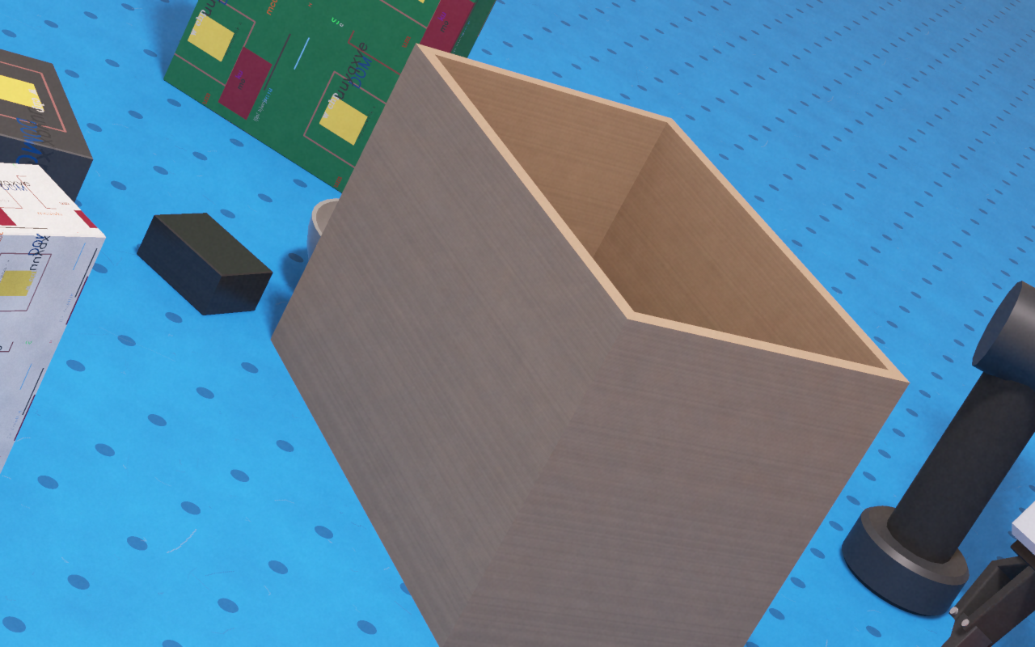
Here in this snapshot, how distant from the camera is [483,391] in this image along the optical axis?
1.23m

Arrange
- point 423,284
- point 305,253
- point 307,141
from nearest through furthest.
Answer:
1. point 423,284
2. point 305,253
3. point 307,141

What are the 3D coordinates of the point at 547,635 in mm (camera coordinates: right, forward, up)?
(16, 1244, -172)

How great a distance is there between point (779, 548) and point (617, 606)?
0.335 ft

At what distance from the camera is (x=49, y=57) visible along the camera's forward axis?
1.66m

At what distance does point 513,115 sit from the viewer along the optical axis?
1.40 meters

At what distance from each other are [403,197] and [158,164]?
12.51 inches

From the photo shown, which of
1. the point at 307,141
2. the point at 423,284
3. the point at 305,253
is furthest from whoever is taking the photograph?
the point at 307,141

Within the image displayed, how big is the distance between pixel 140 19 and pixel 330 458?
0.61m

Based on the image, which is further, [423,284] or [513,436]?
[423,284]

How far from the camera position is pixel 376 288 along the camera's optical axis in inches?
52.78

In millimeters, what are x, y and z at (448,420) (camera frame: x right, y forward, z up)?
(-38, 1251, -54)

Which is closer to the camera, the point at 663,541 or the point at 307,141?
the point at 663,541

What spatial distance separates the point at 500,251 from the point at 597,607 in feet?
0.67

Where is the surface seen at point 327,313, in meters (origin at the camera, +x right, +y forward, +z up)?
(-0.117, 1.383, 0.006)

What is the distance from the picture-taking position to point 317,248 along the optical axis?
4.620 ft

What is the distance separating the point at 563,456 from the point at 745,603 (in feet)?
0.62

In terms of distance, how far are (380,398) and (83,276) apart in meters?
0.28

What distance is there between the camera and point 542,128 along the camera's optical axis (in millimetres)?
1416

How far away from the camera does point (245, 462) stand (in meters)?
1.29

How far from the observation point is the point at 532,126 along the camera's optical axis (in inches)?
55.60

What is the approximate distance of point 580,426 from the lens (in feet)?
3.81
